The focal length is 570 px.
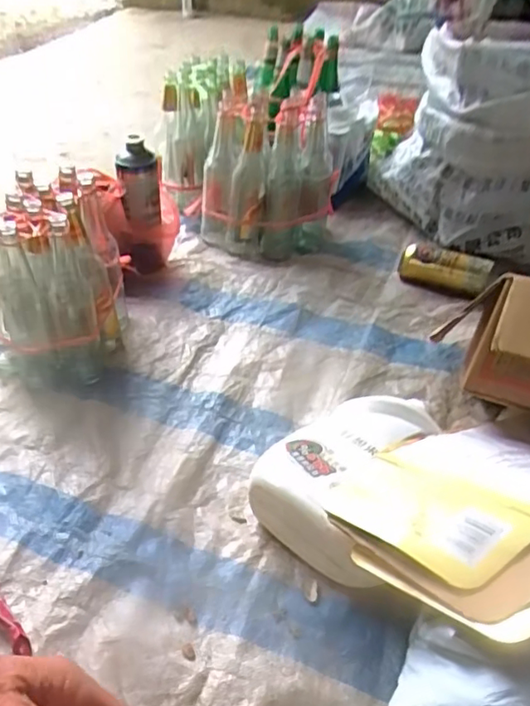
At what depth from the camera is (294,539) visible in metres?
0.686

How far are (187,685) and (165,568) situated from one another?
6.13 inches

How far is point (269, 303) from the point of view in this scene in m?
1.154

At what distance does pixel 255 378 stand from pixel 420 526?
1.550 ft

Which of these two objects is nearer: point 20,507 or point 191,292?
point 20,507

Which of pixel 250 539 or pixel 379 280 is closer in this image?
pixel 250 539

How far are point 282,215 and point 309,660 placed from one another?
933mm

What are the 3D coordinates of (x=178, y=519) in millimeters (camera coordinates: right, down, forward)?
(-114, 222, 727)

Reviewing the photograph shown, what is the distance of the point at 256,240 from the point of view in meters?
1.309

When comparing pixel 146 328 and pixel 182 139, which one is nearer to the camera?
pixel 146 328

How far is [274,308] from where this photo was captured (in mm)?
1144

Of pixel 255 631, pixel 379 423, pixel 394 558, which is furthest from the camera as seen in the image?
pixel 379 423

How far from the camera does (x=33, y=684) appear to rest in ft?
0.834

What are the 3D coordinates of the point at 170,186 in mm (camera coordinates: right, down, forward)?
(-229, -365, 1428)

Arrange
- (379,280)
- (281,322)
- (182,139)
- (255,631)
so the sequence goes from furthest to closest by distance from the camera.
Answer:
(182,139) → (379,280) → (281,322) → (255,631)

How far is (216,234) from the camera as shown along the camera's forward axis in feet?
4.340

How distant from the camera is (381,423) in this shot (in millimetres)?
779

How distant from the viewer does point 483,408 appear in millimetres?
966

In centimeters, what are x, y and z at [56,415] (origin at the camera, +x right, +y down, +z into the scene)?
(-32.8, 9.9, 86.9)

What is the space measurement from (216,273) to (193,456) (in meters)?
0.496

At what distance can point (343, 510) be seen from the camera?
613 mm

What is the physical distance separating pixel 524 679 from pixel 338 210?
1195 millimetres

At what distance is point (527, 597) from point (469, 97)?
0.955 meters
